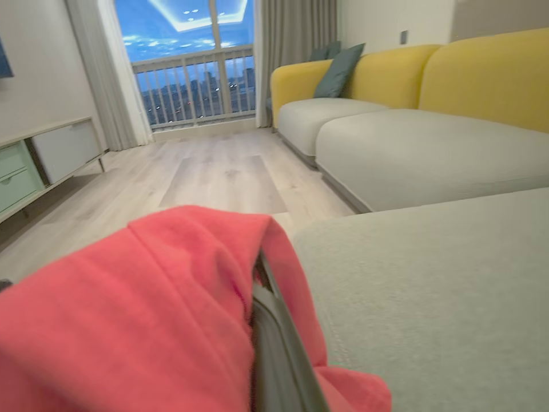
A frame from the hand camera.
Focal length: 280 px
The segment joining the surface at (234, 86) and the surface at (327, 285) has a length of 420.9 cm.
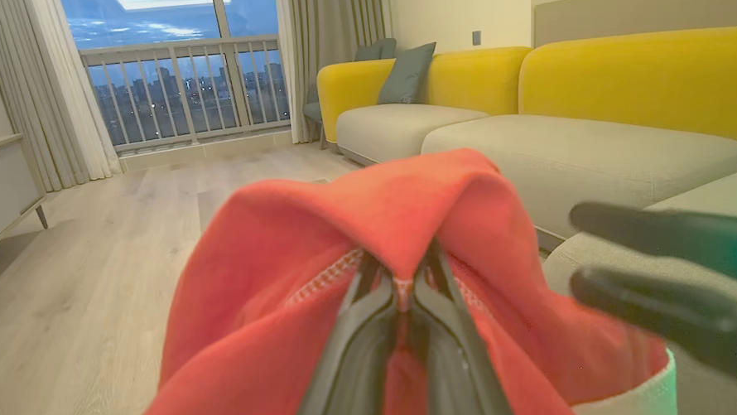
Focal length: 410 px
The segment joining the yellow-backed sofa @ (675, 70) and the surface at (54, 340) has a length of 221.4 cm.
